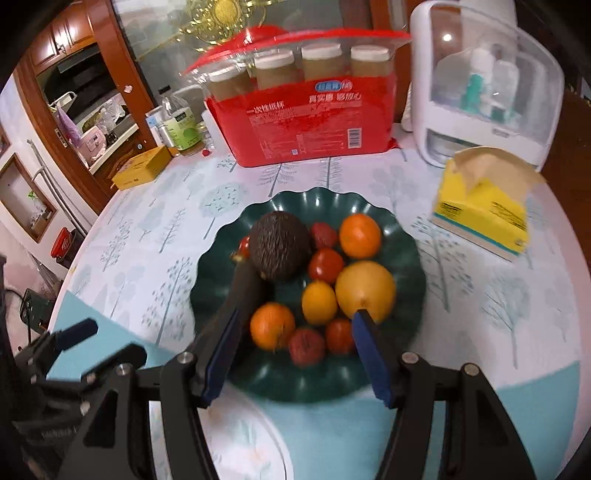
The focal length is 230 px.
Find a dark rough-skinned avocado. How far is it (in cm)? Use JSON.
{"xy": [280, 247], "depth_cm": 20.5}
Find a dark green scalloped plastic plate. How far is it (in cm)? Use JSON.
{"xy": [406, 236], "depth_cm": 21.5}
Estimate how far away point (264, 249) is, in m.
0.208
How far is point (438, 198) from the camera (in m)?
0.219
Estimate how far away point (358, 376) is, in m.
0.161
